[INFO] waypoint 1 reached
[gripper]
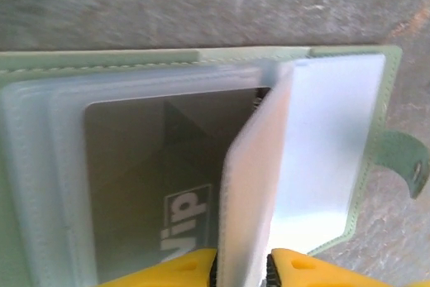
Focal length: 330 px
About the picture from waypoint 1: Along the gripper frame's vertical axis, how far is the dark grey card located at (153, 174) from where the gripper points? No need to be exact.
Target offset 2 cm up.
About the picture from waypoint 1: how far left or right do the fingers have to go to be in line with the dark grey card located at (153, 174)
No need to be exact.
3 cm left.
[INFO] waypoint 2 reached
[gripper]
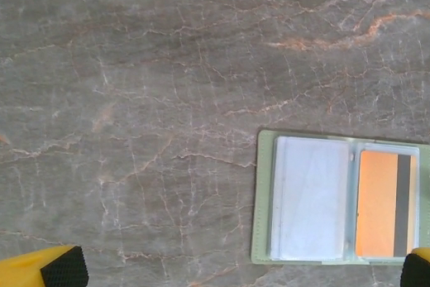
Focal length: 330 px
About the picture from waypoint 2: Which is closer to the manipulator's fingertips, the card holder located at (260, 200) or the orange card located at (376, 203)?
The card holder sits closer.
